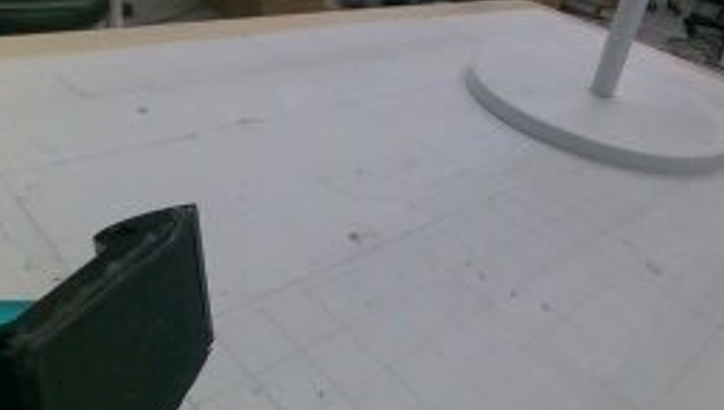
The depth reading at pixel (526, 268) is 276 mm.
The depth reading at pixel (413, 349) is 223 mm.
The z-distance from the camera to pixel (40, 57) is 398 mm.
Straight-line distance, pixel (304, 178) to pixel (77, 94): 147 mm.
